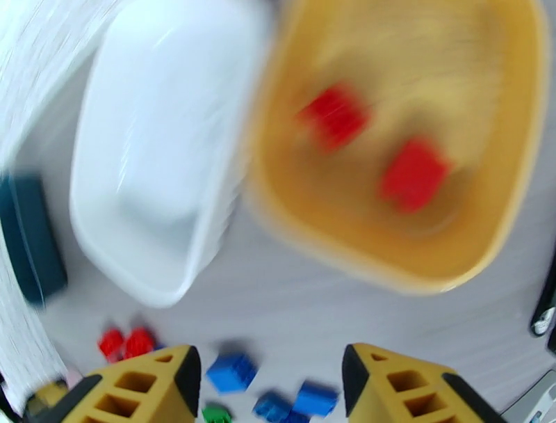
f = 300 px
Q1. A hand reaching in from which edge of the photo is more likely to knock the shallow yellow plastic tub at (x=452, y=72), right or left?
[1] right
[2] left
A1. 1

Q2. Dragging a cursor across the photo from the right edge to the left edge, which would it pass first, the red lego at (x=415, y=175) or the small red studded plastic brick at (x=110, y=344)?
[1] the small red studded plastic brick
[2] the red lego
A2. 2

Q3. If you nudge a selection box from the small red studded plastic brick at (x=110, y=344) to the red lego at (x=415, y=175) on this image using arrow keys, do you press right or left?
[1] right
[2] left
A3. 1

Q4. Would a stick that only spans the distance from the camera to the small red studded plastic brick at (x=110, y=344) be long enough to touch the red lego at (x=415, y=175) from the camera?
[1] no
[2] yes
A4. 2

